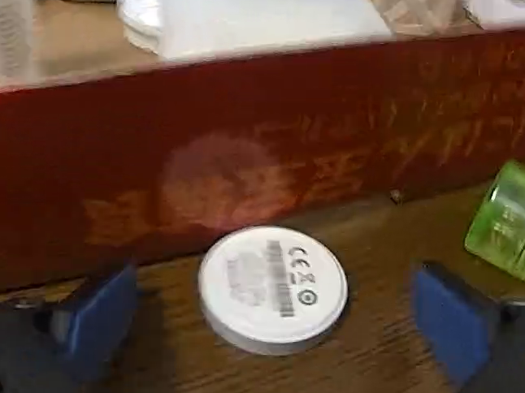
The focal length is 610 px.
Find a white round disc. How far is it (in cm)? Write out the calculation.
Location: (273, 288)
Edges: (198, 295), (348, 285)
Size in pixels = sqrt((348 - 198)**2 + (295 - 285)**2) = 150 px
Actual size ~ 4.1 cm
Distance from the camera = focal length * actual size / size in pixels = 610 * 4.1 / 150 = 16.7 cm
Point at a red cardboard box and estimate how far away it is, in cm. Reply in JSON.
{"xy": [149, 167], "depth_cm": 14.6}
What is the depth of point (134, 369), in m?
0.143
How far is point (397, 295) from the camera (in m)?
0.173
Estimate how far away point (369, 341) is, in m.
0.159
